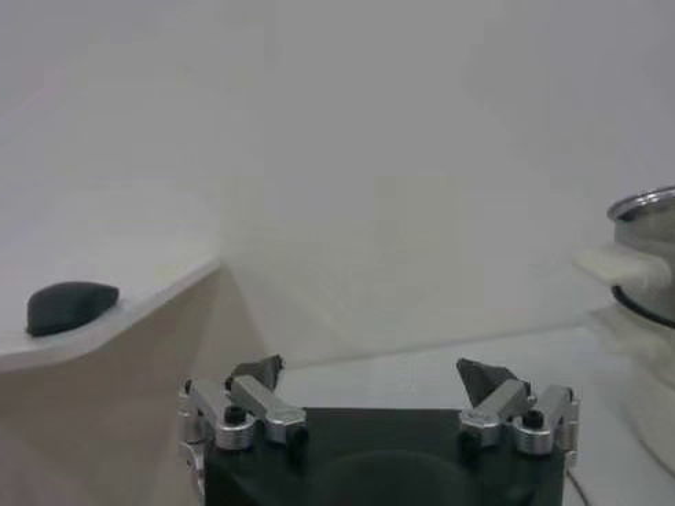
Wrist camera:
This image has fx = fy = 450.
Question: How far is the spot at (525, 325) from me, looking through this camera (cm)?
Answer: 68.4

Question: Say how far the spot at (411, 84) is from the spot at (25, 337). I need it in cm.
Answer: 54.7

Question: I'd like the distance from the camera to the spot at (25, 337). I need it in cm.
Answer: 45.5

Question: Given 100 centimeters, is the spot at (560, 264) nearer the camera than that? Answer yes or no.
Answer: yes

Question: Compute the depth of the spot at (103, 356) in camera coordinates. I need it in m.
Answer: 0.793

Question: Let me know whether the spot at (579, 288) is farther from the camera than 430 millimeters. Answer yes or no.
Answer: yes

